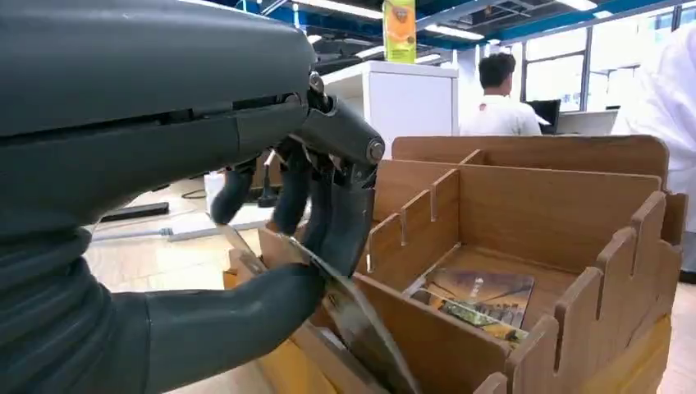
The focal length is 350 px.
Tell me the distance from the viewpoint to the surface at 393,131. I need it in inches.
22.7in

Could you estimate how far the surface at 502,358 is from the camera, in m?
0.104m

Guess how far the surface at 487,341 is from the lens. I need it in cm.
10.7cm

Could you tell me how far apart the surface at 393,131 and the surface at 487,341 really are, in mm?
494mm

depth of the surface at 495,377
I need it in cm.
9.7cm

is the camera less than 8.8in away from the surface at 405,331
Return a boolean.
true

